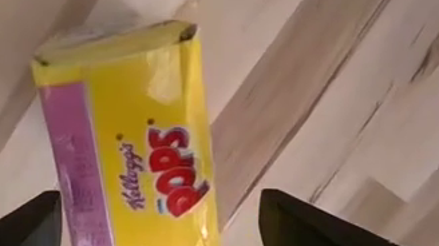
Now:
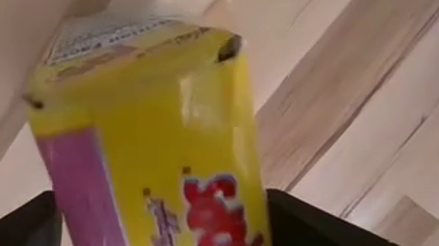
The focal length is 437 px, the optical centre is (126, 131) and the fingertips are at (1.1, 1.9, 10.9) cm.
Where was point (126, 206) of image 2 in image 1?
[103, 147]
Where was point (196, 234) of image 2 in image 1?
[155, 175]
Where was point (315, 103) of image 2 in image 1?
[276, 96]
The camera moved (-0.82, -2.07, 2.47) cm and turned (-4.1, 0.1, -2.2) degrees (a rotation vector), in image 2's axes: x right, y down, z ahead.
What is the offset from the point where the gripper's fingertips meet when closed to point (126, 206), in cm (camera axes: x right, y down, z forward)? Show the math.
Match in image 1: (103, 147)
Lens distortion: small
Without the rotation = (103, 147) rotated by (4.1, -0.1, 2.2) degrees = (102, 115)
Parallax in y = 115 - 206 = -91 px
Pixels from centre = 115 - 131 = -16 px
Depth = (focal length * move down - pixels from centre * move ahead) / parallax = (437 * (-2.07) - (-16) * 2.47) / (-91) = (-904.59 - (-39.52)) / (-91) = -865.07 / (-91) = 9.5 cm
Right of the camera = (x - centre x) * depth / focal length = (126 - 126) * 9.5 / 437 = 0.0 cm
Down from the camera = (y - centre y) * depth / focal length = (206 - 131) * 9.5 / 437 = 1.6 cm
From the fingertips = (right, down, depth) - fingertips = (0.0, 1.6, 9.5) - (1.1, 1.9, 10.9) = (-1.1, -0.3, -1.4) cm
Between the fingers? yes
